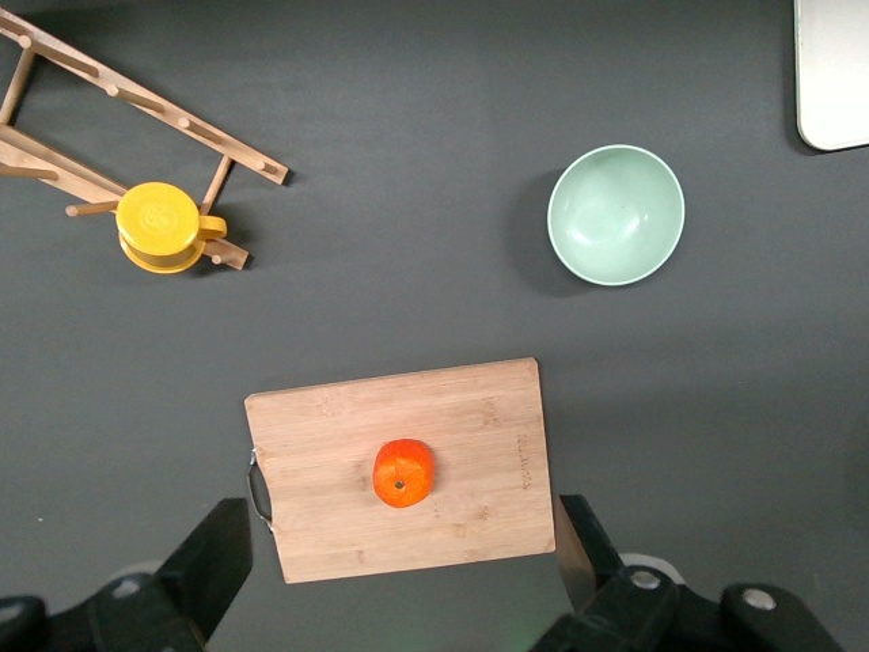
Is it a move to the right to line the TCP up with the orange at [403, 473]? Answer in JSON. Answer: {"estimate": false}
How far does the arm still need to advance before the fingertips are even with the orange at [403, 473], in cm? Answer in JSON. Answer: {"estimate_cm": 37.5}
